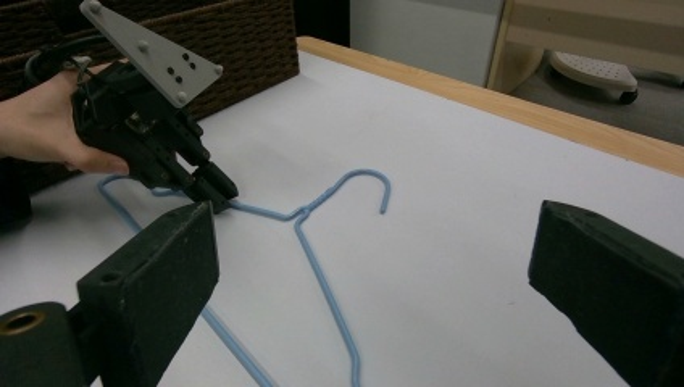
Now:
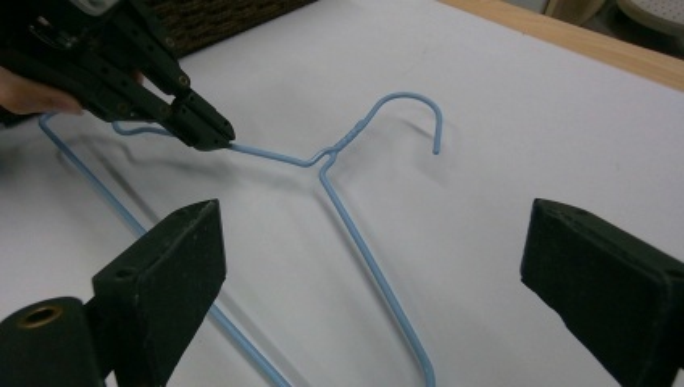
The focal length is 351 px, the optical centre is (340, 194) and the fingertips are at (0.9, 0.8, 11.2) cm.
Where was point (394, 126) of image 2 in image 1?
[353, 192]
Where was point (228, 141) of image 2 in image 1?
[225, 200]
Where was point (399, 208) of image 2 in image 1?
[356, 251]
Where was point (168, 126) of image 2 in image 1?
[189, 192]
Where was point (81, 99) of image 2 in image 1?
[133, 165]
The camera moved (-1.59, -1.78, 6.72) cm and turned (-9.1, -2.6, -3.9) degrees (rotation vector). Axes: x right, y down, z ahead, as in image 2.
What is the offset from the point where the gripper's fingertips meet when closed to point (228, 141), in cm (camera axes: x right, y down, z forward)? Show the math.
Match in image 1: (225, 200)
Lens distortion: small, but the point shifts too little to triangulate reliably
Estimated depth: about 22.9 cm
Right of the camera = (x - centre x) * depth / focal length = (228 - 340) * 22.9 / 351 = -7.3 cm
Down from the camera = (y - centre y) * depth / focal length = (141 - 194) * 22.9 / 351 = -3.5 cm
From the fingertips = (right, down, depth) - fingertips = (-7.3, -3.5, 22.9) - (0.9, 0.8, 11.2) = (-8.2, -4.3, 11.7) cm
Between the fingers? no
